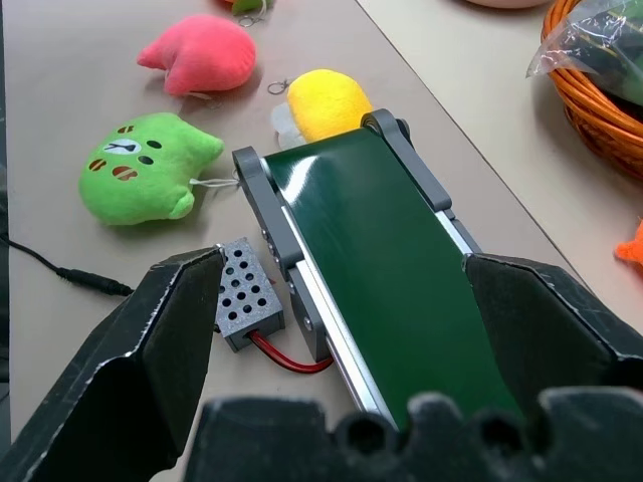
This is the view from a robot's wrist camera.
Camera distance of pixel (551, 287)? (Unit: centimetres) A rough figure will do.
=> 7 centimeters.
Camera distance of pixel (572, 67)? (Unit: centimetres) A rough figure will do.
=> 30 centimeters.
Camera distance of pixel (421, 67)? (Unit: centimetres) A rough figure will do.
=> 41 centimeters.
